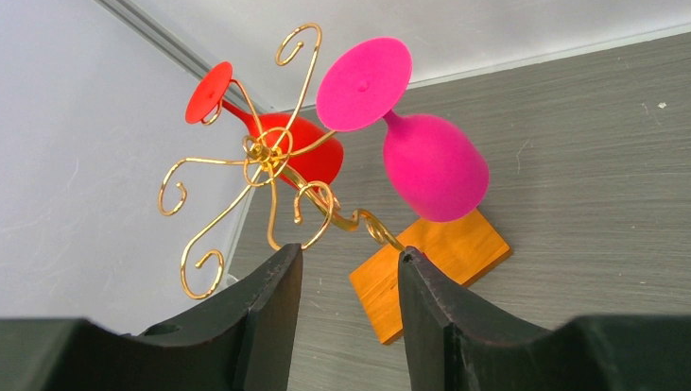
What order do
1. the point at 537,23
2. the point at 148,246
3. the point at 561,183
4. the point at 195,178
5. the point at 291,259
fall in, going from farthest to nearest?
the point at 195,178 > the point at 148,246 > the point at 537,23 > the point at 561,183 > the point at 291,259

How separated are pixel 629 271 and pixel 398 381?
12.01 inches

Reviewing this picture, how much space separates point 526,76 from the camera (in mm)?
618

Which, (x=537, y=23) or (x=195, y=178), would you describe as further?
(x=195, y=178)

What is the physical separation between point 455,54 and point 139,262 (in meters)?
0.680

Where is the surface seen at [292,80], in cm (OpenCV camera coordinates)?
(-10.9, -23.8, 85.5)

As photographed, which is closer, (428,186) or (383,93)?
(383,93)

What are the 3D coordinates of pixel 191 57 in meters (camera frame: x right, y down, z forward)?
(-0.315, -0.283, 0.847)

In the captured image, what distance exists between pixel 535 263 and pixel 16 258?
746mm

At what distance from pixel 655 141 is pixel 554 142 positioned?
0.370 ft

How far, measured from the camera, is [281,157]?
0.344 metres

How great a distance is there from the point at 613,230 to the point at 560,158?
0.391ft

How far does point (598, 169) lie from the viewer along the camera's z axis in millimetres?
499

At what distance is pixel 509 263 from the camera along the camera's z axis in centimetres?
51.3

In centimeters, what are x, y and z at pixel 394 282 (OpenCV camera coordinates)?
(7.0, 12.3, 57.3)

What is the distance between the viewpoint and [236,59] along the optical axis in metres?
0.839

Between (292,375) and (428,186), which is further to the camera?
(292,375)

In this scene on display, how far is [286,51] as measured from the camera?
2.548ft

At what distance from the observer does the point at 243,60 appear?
0.834 metres

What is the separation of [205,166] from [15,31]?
0.376m

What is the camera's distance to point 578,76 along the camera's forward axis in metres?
0.568

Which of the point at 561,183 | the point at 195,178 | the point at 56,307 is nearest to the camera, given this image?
the point at 561,183

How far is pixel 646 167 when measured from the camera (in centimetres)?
47.0
